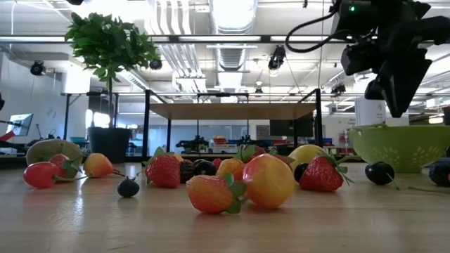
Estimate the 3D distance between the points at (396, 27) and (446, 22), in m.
0.051
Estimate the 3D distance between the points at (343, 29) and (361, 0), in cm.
6.2
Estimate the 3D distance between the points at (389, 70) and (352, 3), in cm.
14.4
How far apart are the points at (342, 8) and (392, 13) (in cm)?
8.3
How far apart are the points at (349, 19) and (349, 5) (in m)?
0.024
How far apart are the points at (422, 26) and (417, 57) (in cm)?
5.2
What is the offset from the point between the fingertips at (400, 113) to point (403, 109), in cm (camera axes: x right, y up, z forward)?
-0.3, 0.6, -1.1
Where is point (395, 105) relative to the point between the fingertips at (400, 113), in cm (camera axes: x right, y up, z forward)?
0.3, 1.3, 1.5
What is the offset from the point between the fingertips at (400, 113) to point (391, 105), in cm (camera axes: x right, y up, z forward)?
-0.1, 1.4, 1.7
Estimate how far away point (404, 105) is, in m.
0.340
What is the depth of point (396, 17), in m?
0.384
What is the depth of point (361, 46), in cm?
37.0
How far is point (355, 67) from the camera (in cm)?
40.9
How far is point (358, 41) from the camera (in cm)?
37.3
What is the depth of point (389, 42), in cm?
32.4
